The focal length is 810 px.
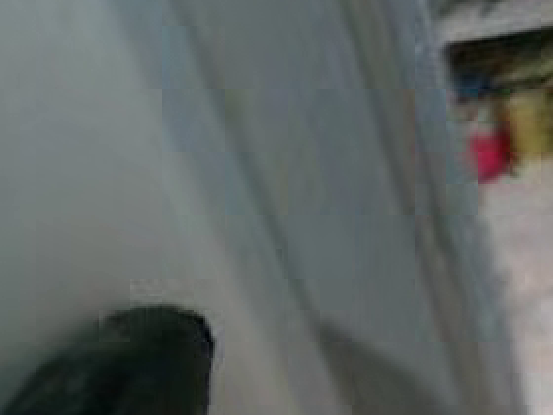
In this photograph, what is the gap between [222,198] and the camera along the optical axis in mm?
129

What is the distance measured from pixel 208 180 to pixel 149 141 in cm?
1.2

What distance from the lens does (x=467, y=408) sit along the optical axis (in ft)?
0.456

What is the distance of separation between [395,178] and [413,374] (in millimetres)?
38

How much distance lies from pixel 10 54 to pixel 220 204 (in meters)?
0.038

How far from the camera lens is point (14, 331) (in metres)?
0.093

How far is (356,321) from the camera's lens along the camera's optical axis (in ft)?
0.456

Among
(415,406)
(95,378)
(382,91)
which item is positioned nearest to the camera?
(95,378)

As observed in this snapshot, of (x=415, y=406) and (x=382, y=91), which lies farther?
(x=415, y=406)

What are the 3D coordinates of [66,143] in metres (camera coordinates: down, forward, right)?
(-0.008, 0.109, -0.025)

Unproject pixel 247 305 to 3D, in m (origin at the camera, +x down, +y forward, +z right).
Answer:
(0.016, 0.134, -0.004)

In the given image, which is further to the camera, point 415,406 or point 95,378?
point 415,406

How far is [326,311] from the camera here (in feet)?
0.462

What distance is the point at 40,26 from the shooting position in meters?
0.107

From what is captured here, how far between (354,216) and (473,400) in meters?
0.040

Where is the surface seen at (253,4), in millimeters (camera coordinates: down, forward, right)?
(-28, 118, -3)

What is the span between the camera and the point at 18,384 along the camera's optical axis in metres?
0.089

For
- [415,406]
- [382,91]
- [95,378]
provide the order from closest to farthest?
[95,378] → [382,91] → [415,406]

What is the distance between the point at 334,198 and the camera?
0.422 feet

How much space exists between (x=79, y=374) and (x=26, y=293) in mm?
25

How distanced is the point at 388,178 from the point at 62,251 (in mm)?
47

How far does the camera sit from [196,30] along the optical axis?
4.86 inches

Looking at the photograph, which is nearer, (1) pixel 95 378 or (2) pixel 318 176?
(1) pixel 95 378
